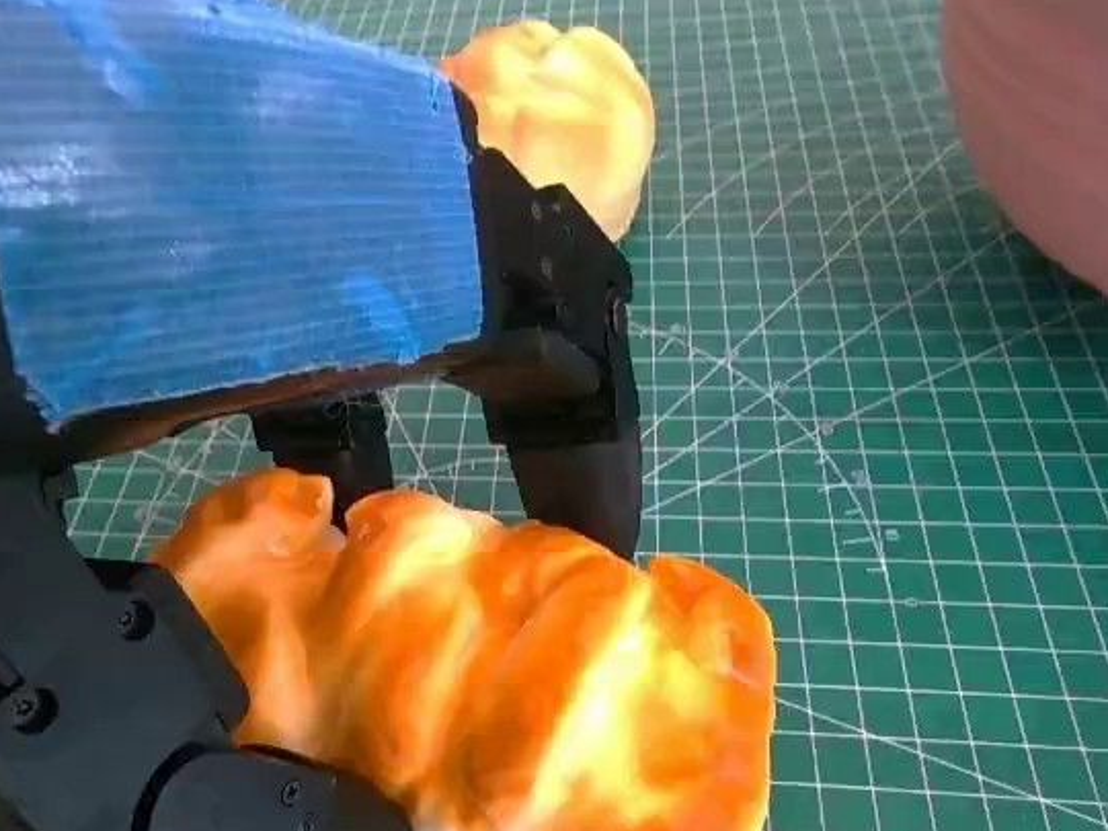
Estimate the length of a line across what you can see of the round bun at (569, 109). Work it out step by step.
Real span ≈ 6.1 cm
Edge pixels: (476, 34), (647, 171)
Apparent span = sqrt((647 - 476)^2 + (171 - 34)^2) = 219 px
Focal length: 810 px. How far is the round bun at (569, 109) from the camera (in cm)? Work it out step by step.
Distance from the camera = focal length * real span / apparent span = 810 * 6.1 / 219 = 22.6 cm
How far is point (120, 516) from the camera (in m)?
0.20
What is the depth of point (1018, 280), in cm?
21.3
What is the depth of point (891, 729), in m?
0.15
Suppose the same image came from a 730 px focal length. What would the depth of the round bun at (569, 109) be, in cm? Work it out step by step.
Distance from the camera = focal length * real span / apparent span = 730 * 6.1 / 219 = 20.3 cm
